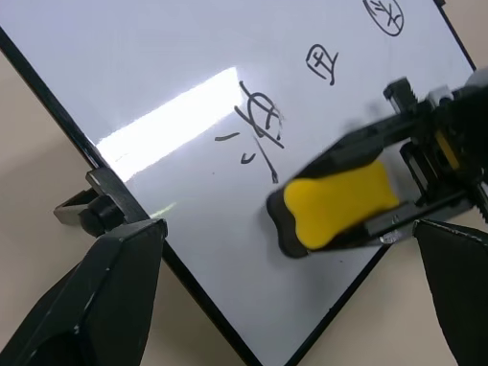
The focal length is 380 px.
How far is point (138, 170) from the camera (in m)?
0.152
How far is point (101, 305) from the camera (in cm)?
6.4
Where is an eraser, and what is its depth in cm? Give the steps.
Pixel: (337, 203)
Opposite edges: (274, 223), (395, 194)
Size in pixels = √((395 - 274)² + (223 - 194)²) = 124 px
Actual size ≈ 6.0 cm
Distance = focal length · actual size / size in pixels = 380 · 6.0 / 124 = 18.4 cm
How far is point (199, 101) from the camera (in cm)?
17.2
